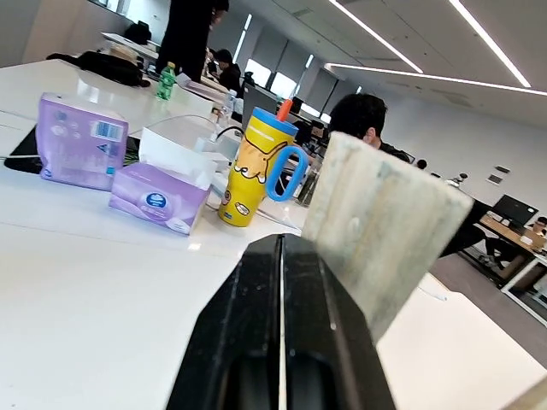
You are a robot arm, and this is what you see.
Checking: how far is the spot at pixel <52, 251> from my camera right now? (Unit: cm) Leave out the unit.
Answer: 26.8
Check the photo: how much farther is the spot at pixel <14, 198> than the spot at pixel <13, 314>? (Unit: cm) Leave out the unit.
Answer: 10.2
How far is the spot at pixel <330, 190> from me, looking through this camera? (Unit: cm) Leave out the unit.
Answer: 9.4
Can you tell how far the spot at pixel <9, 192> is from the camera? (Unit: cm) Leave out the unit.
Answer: 30.8
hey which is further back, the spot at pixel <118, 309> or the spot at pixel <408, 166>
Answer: spot at pixel <118, 309>
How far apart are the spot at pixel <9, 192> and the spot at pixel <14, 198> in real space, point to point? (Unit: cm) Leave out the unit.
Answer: 1.4
